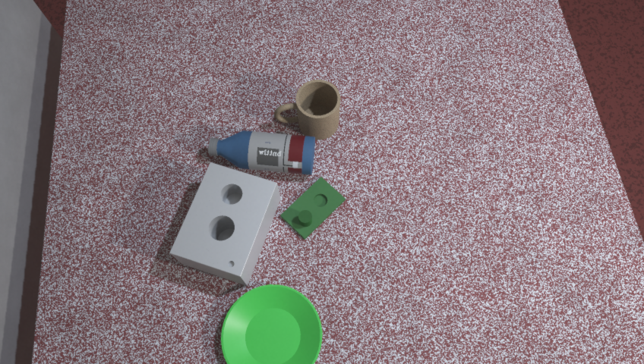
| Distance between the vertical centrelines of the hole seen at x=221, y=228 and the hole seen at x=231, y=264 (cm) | 5.7 cm |
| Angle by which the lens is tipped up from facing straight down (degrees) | 22 deg |
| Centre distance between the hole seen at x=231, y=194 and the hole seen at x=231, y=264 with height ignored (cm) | 10.8 cm |
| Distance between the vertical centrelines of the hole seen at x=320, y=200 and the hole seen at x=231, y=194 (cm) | 13.6 cm |
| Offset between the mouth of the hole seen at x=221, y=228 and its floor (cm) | 6.9 cm |
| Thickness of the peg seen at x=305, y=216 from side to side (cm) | 2.1 cm |
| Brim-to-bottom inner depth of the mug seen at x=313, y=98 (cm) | 7.7 cm |
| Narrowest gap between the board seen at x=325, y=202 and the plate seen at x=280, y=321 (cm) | 8.4 cm |
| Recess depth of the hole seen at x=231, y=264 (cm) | 0.7 cm |
